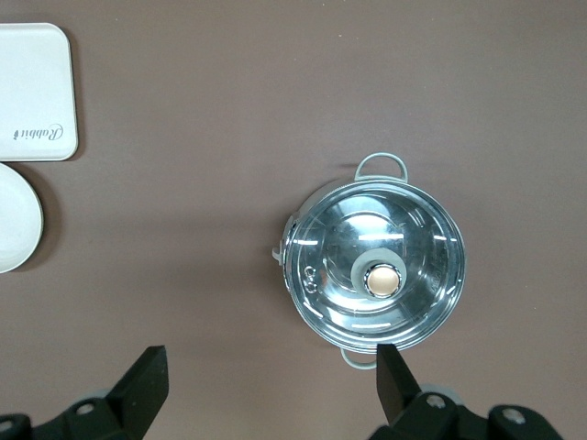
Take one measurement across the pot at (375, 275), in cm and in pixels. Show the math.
True span ≈ 24.2 cm
Edges: (306, 321), (439, 204)
Apparent span = √((439 - 306)² + (321 - 204)²) = 177 px
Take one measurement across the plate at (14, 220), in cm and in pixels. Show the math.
True span ≈ 14.9 cm
Edges: (22, 177), (22, 264)
Apparent span = 264 - 177 = 87 px
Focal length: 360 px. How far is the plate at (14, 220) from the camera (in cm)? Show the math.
Distance = focal length × true span / apparent span = 360 × 14.9 / 87 = 61.7 cm
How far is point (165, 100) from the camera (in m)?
0.59
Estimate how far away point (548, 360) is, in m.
0.62
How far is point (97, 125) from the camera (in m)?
0.60
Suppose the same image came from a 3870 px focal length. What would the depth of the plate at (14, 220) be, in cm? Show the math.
Distance = focal length × true span / apparent span = 3870 × 14.9 / 87 = 662.8 cm
